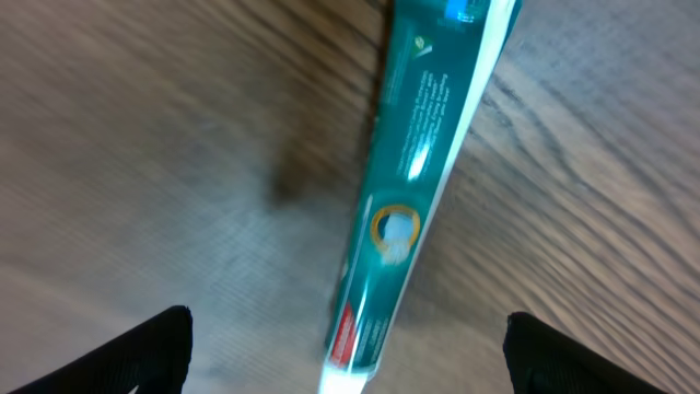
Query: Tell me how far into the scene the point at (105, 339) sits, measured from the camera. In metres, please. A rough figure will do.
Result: 0.15m
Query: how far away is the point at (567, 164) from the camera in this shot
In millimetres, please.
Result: 113mm
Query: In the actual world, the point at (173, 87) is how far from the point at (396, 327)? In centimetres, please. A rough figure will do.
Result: 12cm
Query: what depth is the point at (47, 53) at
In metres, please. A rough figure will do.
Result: 0.11m
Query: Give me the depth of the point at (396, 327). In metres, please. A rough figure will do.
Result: 0.14m
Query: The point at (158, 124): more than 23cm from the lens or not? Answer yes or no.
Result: no
